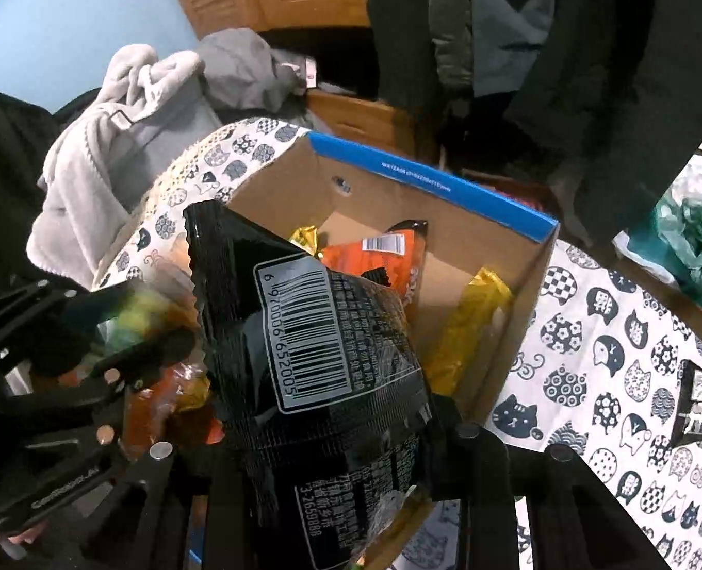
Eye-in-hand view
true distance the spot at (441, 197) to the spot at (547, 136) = 33 centimeters
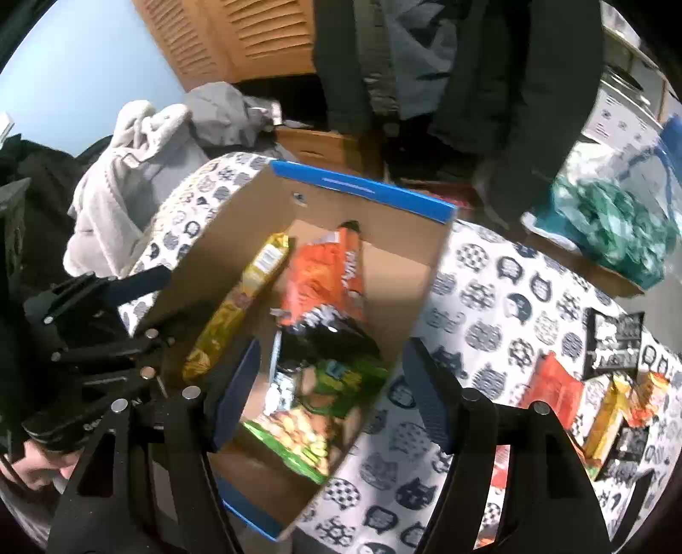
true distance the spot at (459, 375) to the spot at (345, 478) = 16 centimeters
